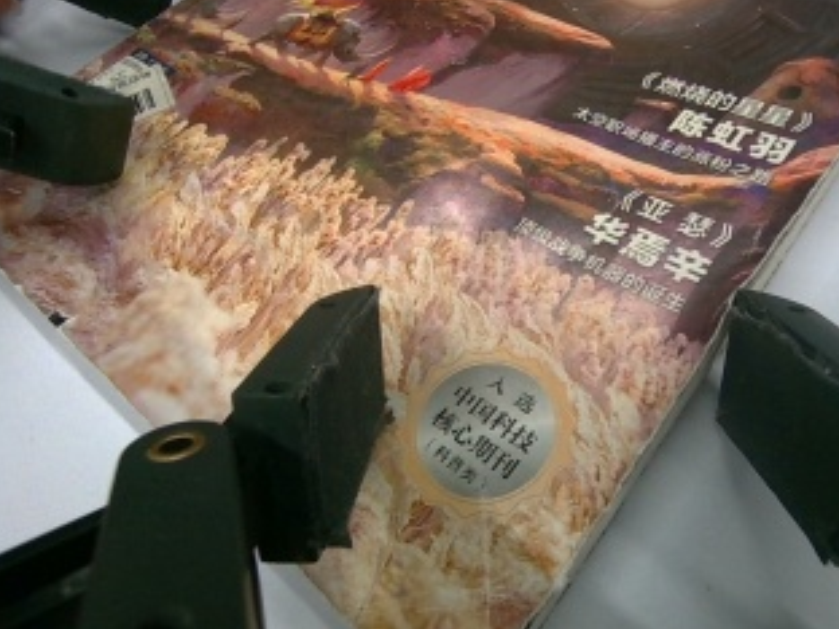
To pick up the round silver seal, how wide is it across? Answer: 2.3 cm
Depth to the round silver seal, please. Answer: 9.8 cm
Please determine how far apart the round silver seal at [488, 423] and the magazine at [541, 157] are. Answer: 6.1 cm
